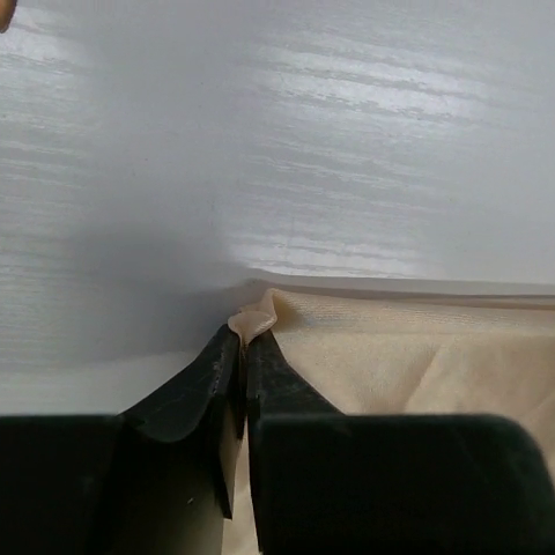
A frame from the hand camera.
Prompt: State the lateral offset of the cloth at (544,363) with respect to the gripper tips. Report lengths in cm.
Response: right 12.1 cm

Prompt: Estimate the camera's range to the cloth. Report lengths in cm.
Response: 18.4 cm

